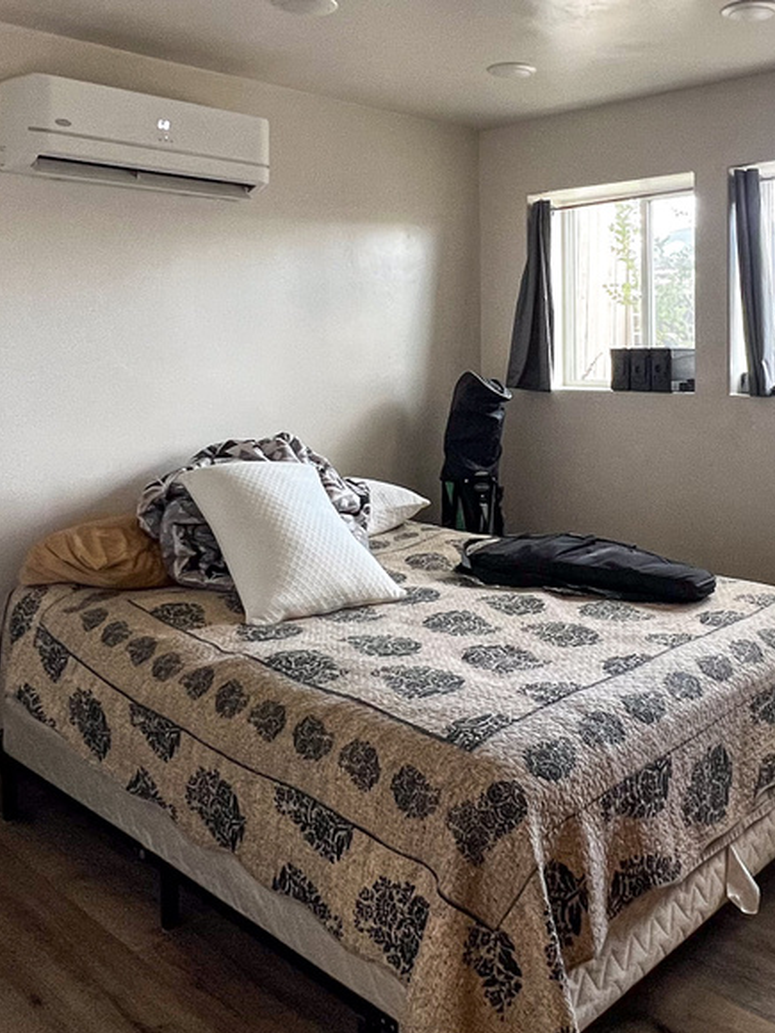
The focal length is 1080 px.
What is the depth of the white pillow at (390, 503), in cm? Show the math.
Endpoints: (350, 479), (430, 504)
Actual size ~ 28.1 cm
Size in the image = sqrt((430 - 350)**2 + (504 - 479)**2) = 84 px
Depth = focal length * actual size / size in the image = 1080 * 28.1 / 84 = 361.3 cm
